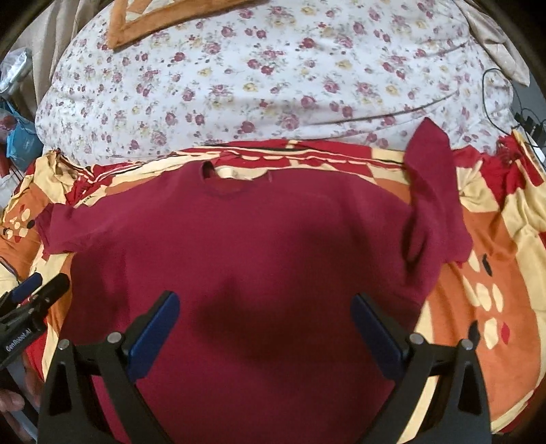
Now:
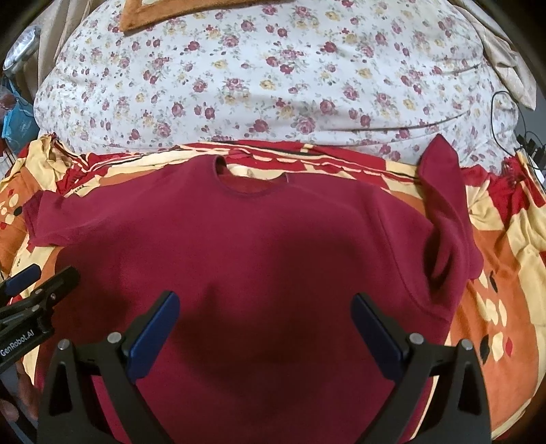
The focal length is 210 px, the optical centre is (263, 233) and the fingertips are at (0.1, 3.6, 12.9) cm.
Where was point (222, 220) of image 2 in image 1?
[206, 218]
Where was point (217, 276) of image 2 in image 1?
[213, 274]
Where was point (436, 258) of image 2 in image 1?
[410, 241]
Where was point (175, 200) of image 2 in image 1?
[168, 204]
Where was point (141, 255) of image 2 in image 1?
[141, 254]
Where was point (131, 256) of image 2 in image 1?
[133, 258]
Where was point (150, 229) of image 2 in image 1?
[148, 230]
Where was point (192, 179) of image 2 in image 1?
[181, 184]
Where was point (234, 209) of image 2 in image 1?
[217, 209]
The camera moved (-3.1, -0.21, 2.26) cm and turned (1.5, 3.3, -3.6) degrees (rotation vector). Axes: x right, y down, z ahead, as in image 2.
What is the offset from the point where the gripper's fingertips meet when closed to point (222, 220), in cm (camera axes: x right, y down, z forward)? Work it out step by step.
Match in image 1: (206, 218)
Lens distortion: small
With the camera's turn undone = (206, 218) rotated by (-1.5, -3.3, 3.6) degrees = (194, 219)
Shift in x = 194 - 222 = -28 px
Pixels from centre = 194 - 263 = -69 px
Depth = (focal length · move right - pixels from centre · move ahead) / shift = (210 · (-3.1) - (-69) · 2.26) / (-28) = (-651 - (-155.94)) / (-28) = -495.06 / (-28) = 17.7 cm
Right of the camera ≈ -3.6 cm
Down from the camera ≈ -1.2 cm
From the fingertips = (right, down, depth) - fingertips = (-3.6, -1.2, 17.7) - (0.1, 3.6, 12.9) = (-3.7, -4.8, 4.8) cm
Would closing now pinch that exact spot? no
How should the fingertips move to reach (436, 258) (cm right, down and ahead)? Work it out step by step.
Match in image 1: (410, 241)
Lens distortion: too large to triangulate
Estimated depth ≈ 13.8 cm
Right of the camera ≈ 15.4 cm
Down from the camera ≈ 2.2 cm
From the fingertips = (right, down, depth) - fingertips = (15.4, 2.2, 13.8) - (0.1, 3.6, 12.9) = (15.3, -1.4, 0.9) cm
Would closing now pinch that exact spot? no
